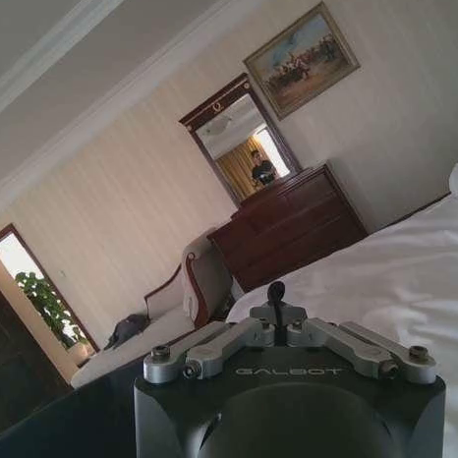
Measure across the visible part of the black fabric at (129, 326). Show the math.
Physical size ≈ 43.1 cm
Edge pixels: (109, 340), (146, 316)
Apparent size = √((146 − 109)² + (340 − 316)²) = 44 px
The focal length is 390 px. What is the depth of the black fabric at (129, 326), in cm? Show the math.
Depth = focal length × physical size ÷ apparent size = 390 × 43.1 ÷ 44 = 382.0 cm
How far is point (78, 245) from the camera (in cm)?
414.1
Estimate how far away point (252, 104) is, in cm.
338.1
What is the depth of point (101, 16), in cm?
250.7
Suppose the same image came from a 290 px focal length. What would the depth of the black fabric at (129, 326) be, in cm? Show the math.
Depth = focal length × physical size ÷ apparent size = 290 × 43.1 ÷ 44 = 284.1 cm
